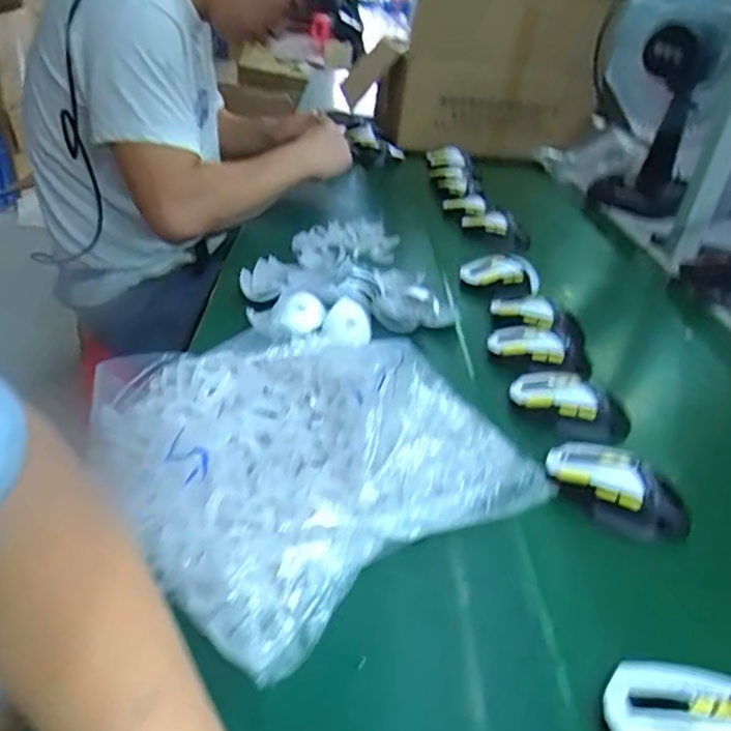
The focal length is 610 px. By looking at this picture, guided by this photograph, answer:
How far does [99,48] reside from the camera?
2.615 feet

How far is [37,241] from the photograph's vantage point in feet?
8.53

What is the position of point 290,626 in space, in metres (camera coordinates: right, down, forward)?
(-0.045, 0.156, 0.362)

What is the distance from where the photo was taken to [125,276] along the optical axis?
3.284 ft

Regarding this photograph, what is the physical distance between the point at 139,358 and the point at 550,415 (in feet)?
1.29

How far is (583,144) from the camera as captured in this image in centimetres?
156.0

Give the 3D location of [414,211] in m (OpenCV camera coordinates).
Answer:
(0.091, -0.284, 1.125)

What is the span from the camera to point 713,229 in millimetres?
1048

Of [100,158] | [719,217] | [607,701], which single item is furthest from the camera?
[719,217]

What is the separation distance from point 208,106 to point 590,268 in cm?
81.3

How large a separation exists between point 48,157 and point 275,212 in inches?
14.20

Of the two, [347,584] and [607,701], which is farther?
[347,584]

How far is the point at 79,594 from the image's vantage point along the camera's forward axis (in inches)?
11.00

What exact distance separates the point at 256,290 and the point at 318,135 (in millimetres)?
426

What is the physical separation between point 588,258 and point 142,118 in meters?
0.86

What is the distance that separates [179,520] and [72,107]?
70.0 cm

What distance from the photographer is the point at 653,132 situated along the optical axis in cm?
134.0

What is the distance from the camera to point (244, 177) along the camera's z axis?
87.1 centimetres

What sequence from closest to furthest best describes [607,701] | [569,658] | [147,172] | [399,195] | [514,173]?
[607,701] → [569,658] → [147,172] → [399,195] → [514,173]

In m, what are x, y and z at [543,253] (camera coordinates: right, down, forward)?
(0.391, -0.247, 1.340)

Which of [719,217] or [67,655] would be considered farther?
[719,217]

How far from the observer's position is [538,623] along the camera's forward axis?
410mm

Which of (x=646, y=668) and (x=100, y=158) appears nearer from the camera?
(x=646, y=668)
